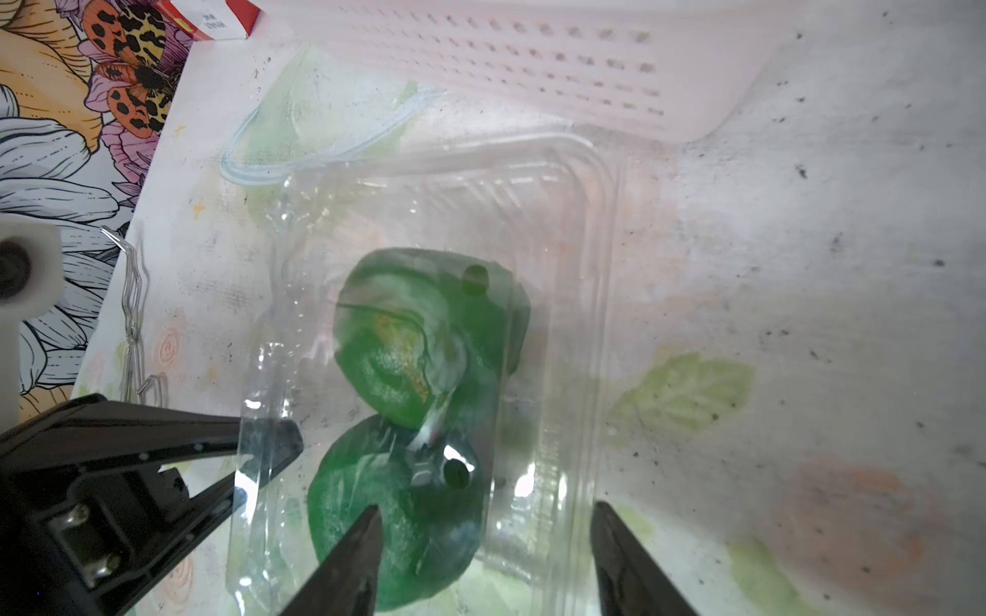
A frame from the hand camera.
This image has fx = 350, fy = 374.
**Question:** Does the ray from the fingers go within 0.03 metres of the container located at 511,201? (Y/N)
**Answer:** N.

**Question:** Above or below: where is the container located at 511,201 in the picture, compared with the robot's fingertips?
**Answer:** Above.

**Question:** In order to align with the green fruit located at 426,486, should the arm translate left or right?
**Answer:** Left.

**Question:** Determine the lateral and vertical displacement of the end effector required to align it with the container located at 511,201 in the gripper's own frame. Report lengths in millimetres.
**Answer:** Right: 13 millimetres, then up: 57 millimetres.

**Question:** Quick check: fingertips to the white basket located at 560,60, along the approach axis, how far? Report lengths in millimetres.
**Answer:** 96 millimetres.

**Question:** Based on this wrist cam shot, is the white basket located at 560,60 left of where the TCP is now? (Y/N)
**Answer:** N.

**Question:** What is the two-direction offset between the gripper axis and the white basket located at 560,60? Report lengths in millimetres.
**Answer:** Right: 27 millimetres, then up: 111 millimetres.

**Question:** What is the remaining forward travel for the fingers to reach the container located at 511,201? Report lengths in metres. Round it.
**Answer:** 0.14 metres.

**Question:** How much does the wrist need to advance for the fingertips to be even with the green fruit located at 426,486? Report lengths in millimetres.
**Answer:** 25 millimetres.

